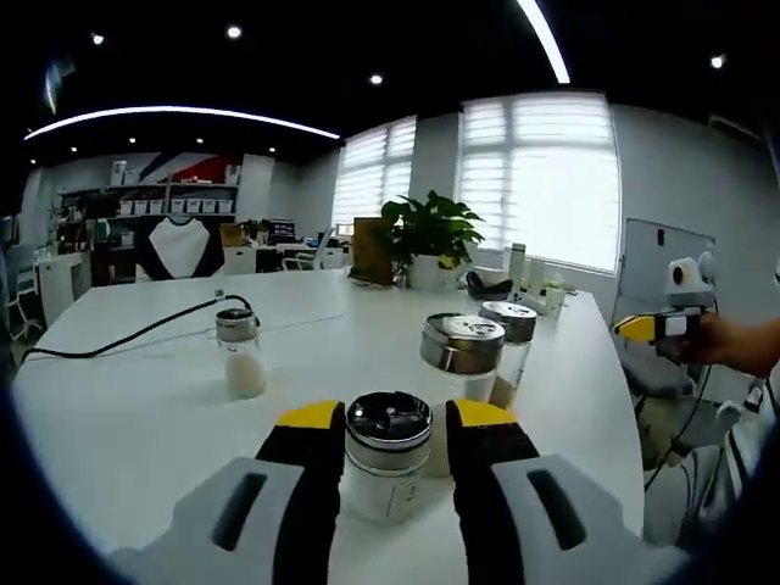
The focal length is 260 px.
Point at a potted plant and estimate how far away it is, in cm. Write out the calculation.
Pixel: (427, 237)
Edges: (386, 245), (479, 234)
Apparent span = sqrt((479 - 386)**2 + (245 - 234)**2) = 94 px
True span ~ 33.8 cm
Distance from the camera = focal length * true span / apparent span = 260 * 33.8 / 94 = 93.5 cm
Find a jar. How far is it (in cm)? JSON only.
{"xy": [237, 323], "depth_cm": 20.5}
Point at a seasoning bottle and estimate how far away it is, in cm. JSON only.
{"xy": [388, 423], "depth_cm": 10.8}
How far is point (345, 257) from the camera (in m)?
3.229
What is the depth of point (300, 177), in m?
4.852
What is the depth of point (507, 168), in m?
2.155
